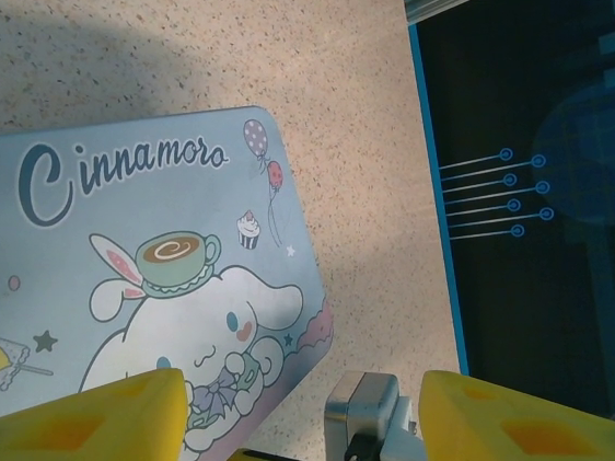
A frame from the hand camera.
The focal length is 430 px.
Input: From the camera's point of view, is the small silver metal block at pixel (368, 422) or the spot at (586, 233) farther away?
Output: spot at (586, 233)
